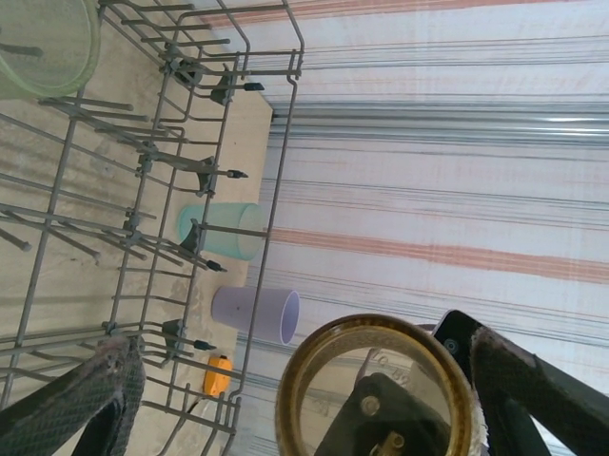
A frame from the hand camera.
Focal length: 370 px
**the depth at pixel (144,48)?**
Roughly 40.7 centimetres.

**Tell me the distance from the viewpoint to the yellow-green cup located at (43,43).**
Roughly 15.0 centimetres.

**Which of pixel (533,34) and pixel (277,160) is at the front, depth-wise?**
Pixel (533,34).

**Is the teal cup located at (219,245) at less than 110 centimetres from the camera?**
Yes.

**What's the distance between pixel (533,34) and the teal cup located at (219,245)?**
Roughly 48.7 centimetres.

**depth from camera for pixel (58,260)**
Roughly 33.7 centimetres.

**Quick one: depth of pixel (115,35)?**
Roughly 36.9 centimetres.

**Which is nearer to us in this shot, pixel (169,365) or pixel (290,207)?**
Pixel (169,365).

